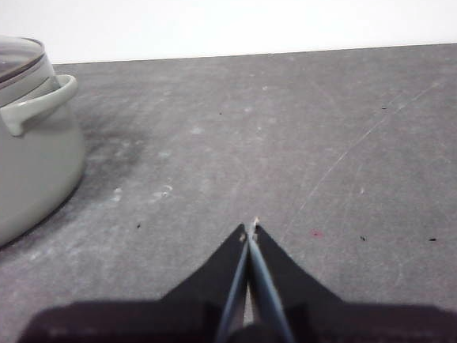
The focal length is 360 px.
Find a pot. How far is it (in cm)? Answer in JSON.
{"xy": [38, 145], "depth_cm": 29.9}
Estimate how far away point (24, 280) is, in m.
0.282
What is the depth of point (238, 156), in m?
0.409
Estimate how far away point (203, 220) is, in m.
0.322
